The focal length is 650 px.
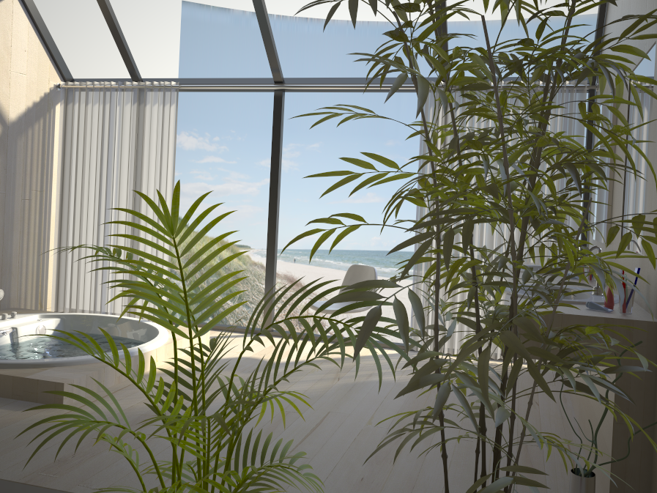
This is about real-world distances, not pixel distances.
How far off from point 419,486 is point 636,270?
121cm

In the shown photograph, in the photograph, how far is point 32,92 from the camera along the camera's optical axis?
5.54 meters

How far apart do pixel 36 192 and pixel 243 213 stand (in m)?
9.67

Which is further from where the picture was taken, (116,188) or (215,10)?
(215,10)

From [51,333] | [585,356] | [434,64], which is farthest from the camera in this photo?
[51,333]

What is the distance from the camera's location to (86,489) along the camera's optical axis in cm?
254

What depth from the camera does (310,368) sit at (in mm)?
4465

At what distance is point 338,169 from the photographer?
50.9 feet

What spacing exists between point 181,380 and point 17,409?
2.15 m

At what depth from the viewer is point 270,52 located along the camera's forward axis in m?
5.14

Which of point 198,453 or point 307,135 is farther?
point 307,135

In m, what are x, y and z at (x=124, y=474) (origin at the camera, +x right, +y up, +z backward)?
(-0.82, -0.91, -2.69)

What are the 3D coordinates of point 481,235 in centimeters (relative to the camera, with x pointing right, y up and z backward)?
(115, 8, -484)

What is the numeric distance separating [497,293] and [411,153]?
46.5ft

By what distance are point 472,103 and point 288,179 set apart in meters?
14.3

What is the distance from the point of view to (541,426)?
137 inches

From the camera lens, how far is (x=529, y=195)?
51.4 inches

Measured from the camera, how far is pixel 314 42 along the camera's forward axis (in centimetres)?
1530

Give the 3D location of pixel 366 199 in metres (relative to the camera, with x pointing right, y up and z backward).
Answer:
(0.92, 1.13, -15.53)

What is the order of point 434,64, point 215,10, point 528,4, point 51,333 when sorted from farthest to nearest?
point 215,10 → point 51,333 → point 528,4 → point 434,64

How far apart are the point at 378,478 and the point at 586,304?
3.64 ft

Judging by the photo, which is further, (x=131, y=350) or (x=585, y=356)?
(x=131, y=350)

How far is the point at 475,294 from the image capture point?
1.36 m
